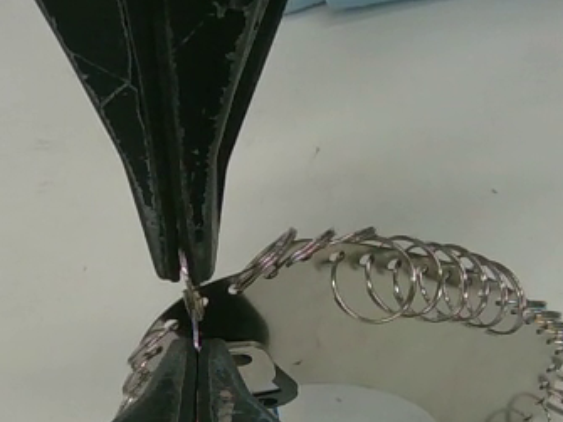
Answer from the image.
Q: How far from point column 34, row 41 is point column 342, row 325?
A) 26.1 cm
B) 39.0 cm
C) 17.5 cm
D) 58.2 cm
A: D
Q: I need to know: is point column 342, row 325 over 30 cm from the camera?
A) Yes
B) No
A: B
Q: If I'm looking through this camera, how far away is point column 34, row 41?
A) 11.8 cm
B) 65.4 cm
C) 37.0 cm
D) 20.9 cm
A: B
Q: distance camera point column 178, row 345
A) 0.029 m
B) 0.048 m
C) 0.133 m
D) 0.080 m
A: C
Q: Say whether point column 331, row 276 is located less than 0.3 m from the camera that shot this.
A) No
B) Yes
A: B
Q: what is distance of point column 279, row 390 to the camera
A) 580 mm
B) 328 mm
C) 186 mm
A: C
